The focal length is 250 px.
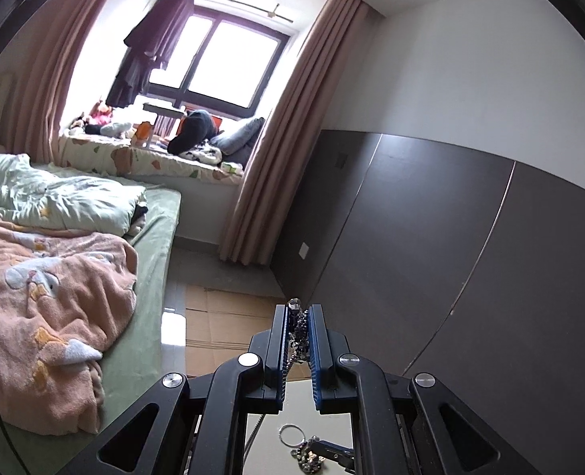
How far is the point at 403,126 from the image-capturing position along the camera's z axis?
3.355ft

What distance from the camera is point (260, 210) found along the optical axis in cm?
170.4

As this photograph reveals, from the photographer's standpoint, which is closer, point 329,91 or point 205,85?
point 329,91

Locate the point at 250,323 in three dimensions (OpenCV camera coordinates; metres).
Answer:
(-0.234, 0.478, 1.300)

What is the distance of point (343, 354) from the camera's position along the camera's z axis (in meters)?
0.081

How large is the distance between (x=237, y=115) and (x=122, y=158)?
4.551 ft

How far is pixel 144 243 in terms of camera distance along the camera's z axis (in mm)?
793

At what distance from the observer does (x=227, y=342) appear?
3.609 feet

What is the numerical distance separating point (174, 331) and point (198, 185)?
102.2 cm

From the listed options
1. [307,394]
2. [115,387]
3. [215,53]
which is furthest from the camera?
[215,53]

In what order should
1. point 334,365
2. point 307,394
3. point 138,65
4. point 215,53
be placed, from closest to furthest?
point 334,365 → point 307,394 → point 138,65 → point 215,53

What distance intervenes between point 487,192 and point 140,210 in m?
1.276

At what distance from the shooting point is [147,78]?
1.594 meters

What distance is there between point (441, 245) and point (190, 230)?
1.626 metres

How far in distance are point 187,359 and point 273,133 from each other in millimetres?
1389

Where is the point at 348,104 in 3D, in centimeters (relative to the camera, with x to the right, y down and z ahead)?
(37.8, -92.0, 149.2)

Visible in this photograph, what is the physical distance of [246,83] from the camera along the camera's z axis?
2261 mm

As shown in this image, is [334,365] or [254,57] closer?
[334,365]

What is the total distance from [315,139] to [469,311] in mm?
1541

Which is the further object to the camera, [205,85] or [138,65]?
[205,85]

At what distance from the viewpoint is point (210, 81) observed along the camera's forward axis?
211.8 cm

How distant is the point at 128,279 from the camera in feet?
1.700

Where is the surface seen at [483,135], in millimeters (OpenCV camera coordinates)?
(689, -381, 643)
